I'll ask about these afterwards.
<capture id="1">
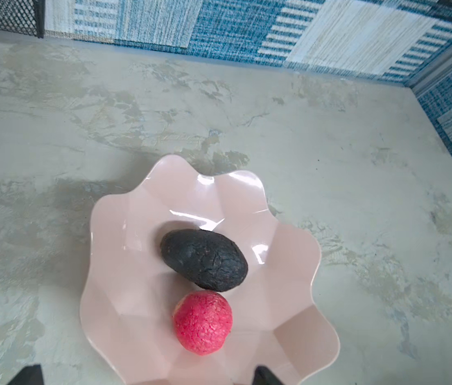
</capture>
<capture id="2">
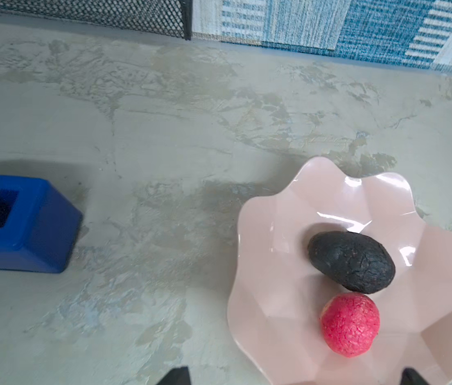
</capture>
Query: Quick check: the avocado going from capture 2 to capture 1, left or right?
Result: Left.
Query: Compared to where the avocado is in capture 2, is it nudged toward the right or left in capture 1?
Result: Left.
